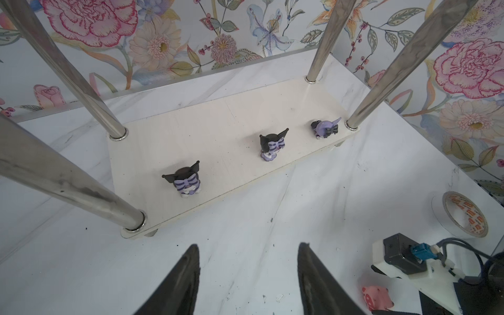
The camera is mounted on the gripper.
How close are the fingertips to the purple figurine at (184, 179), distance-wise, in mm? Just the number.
178
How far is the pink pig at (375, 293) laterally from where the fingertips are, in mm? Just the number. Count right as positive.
204
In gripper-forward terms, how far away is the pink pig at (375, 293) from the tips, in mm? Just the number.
95
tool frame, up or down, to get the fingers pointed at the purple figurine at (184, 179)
down
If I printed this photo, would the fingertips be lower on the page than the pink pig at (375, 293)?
no
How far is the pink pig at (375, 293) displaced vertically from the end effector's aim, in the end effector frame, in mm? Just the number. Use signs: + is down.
228
